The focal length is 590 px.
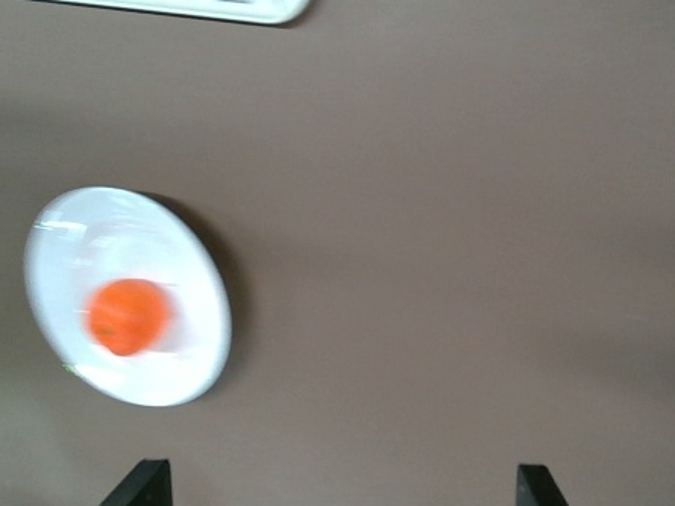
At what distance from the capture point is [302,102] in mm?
497

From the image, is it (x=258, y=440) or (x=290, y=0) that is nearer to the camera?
(x=290, y=0)

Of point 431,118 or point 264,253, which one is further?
point 264,253

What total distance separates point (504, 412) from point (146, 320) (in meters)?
0.340

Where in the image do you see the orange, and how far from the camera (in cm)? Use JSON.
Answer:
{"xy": [129, 315], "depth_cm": 55.6}

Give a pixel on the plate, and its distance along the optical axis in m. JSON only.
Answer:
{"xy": [187, 361], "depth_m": 0.609}

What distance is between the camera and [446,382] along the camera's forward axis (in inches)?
20.47

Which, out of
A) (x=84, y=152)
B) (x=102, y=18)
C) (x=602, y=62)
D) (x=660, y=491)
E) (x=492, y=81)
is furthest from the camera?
(x=84, y=152)

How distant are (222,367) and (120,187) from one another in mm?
205

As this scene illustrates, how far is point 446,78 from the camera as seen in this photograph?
1.468 ft

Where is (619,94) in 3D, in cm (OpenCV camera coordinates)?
(20.2, -11.4, 40.5)

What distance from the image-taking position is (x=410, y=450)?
21.84 inches

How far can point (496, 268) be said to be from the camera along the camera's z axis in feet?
1.554

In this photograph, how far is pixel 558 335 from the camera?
46.9cm

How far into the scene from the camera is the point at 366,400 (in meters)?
0.558

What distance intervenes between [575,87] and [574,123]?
0.026 meters

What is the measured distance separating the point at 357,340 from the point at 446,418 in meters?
0.110

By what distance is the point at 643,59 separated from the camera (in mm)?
393

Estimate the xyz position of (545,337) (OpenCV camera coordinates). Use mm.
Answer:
(173, 70, 474)
